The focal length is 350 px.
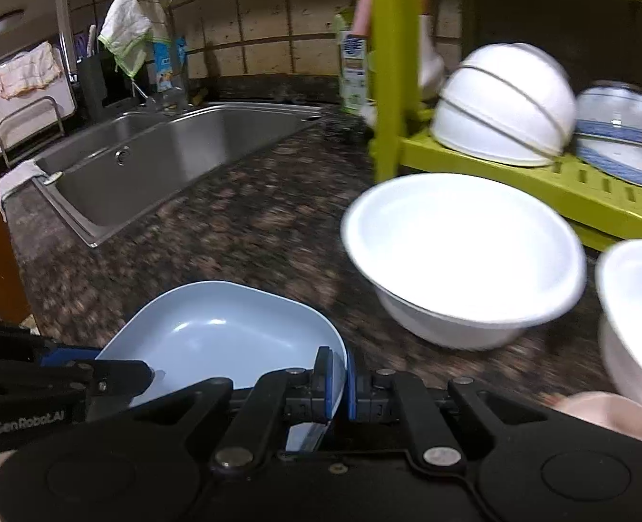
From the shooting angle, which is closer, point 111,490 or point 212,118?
point 111,490

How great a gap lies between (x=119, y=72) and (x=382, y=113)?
3.354 feet

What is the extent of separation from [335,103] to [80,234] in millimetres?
480

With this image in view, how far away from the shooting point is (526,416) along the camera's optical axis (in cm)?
6.5

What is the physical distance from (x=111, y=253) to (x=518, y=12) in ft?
1.889

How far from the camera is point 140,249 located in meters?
0.292

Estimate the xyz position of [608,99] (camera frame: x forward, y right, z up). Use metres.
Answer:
(0.217, 0.257, 0.149)

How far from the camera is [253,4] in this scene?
60.0 cm

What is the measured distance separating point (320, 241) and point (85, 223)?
29.6 cm

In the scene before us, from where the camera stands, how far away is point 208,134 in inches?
29.15

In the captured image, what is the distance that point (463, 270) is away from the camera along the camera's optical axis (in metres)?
0.210

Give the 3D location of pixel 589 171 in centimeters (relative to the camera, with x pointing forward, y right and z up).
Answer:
(23.8, 23.4, 8.1)

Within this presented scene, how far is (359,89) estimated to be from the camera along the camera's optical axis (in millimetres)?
481

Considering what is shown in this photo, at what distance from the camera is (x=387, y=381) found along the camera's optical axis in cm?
10.0

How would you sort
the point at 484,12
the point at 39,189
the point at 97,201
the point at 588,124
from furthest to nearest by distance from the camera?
the point at 97,201, the point at 39,189, the point at 484,12, the point at 588,124

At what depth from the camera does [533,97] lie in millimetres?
211

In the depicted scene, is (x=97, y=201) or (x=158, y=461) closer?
(x=158, y=461)

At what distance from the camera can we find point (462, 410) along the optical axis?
0.243 feet

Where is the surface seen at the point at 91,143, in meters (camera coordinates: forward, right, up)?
(0.853, -0.685, 0.349)

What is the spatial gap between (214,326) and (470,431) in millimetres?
153

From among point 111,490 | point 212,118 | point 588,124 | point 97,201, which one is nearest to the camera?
point 111,490

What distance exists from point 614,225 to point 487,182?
0.113m

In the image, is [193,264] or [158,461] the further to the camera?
[193,264]
